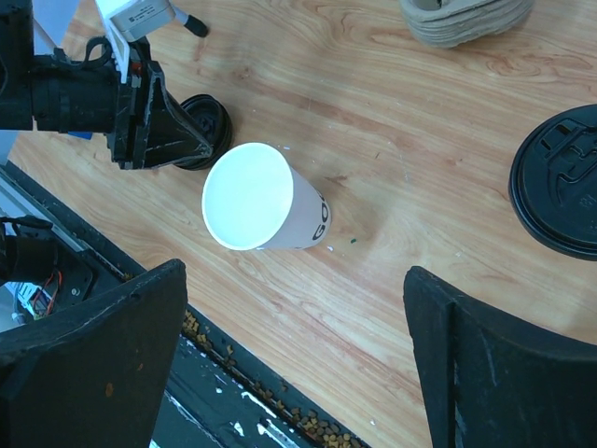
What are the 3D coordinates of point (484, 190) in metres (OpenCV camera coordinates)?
(0.164, -0.029, 0.346)

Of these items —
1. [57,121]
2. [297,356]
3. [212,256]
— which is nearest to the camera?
[57,121]

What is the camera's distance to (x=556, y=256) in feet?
1.027

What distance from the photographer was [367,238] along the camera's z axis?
1.270 feet

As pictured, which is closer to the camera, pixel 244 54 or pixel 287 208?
pixel 287 208

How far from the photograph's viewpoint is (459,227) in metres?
0.351

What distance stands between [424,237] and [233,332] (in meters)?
0.226

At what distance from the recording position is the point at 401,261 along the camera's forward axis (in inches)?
14.50

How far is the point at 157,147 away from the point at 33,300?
384mm

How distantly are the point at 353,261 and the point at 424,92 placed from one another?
17.9 cm

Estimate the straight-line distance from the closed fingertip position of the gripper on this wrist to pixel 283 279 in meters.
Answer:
0.275

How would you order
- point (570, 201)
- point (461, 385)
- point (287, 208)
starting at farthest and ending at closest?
point (287, 208)
point (570, 201)
point (461, 385)

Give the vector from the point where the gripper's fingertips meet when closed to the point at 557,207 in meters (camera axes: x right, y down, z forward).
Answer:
(0.146, -0.026, 0.068)

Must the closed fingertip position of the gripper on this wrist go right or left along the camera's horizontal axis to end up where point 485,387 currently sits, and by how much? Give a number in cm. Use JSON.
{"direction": "right", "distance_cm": 3.8}

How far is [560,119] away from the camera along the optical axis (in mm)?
221

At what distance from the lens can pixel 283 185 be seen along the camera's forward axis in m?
0.313

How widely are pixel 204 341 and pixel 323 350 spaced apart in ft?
0.510

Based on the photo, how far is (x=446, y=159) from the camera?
36.6 cm

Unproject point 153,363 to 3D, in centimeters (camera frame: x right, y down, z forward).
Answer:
(-4.3, 4.1, 12.0)

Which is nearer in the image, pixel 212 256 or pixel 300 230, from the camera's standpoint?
pixel 300 230

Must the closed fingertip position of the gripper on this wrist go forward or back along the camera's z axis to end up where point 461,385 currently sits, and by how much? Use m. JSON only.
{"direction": "back", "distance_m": 0.060}

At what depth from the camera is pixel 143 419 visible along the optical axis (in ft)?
0.371

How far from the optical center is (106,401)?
0.308ft

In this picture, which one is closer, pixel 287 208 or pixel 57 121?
pixel 287 208

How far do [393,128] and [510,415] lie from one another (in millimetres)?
356

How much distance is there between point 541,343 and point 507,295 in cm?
28.6

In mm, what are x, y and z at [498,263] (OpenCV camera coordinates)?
(169, 33, 331)
